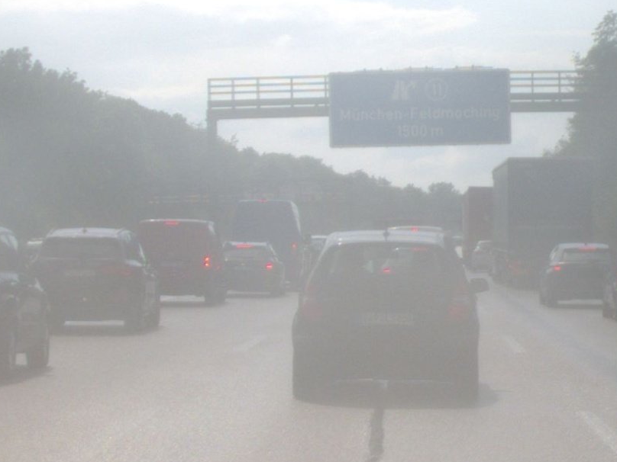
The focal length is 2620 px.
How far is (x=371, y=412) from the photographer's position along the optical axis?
2234cm

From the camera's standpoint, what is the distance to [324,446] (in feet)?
62.7

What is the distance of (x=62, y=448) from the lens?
733 inches

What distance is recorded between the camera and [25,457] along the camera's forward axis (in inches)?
699
